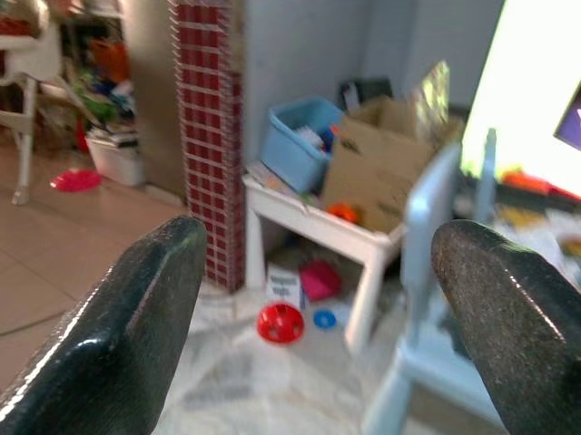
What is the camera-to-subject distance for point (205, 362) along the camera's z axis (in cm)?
101.6

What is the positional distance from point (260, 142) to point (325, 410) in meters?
0.770

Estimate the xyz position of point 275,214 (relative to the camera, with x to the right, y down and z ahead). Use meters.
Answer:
(-0.047, 0.003, 1.074)

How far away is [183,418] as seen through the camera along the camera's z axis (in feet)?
2.907

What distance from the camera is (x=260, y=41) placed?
39.63 inches

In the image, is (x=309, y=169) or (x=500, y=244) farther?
(x=309, y=169)

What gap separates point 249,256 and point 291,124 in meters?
0.454

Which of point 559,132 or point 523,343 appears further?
point 559,132

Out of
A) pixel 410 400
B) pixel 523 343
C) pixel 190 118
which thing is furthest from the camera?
pixel 190 118

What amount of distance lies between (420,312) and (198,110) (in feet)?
2.492

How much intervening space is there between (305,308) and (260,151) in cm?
53.0

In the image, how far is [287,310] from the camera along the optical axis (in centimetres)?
112.2

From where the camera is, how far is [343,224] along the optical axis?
0.924m

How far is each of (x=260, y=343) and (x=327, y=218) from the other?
0.433m

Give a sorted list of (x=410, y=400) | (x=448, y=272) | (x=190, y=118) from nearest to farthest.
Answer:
(x=448, y=272) < (x=410, y=400) < (x=190, y=118)

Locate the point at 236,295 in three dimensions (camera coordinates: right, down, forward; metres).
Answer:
(-0.185, 0.279, 1.240)

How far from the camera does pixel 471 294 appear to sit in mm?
83

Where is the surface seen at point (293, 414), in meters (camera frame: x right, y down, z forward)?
(0.005, 0.498, 0.907)

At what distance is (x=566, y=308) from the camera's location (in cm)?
6.0

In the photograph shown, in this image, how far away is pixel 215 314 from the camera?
1165 mm

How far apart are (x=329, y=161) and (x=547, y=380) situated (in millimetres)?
1003

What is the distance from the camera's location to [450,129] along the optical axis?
3.376ft

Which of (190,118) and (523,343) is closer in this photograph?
(523,343)
